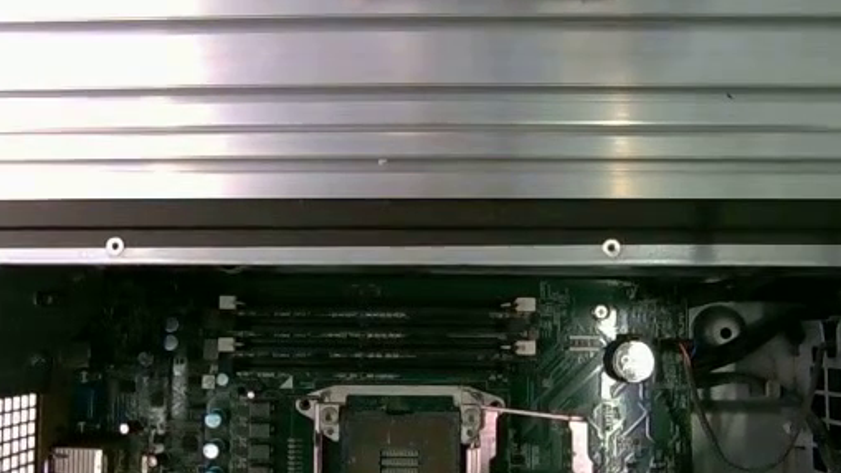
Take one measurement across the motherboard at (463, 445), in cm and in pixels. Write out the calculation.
True size ≈ 30.5 cm
Endpoints: (60, 438), (690, 449)
Apparent size = √((690 − 60)² + (449 − 438)²) = 630 px
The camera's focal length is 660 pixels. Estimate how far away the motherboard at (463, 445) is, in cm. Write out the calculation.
Depth = focal length × true size ÷ apparent size = 660 × 30.5 ÷ 630 = 32.0 cm
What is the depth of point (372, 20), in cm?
36.4
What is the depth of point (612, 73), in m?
0.356
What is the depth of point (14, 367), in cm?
25.0
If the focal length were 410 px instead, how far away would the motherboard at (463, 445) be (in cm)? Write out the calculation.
Depth = focal length × true size ÷ apparent size = 410 × 30.5 ÷ 630 = 19.8 cm
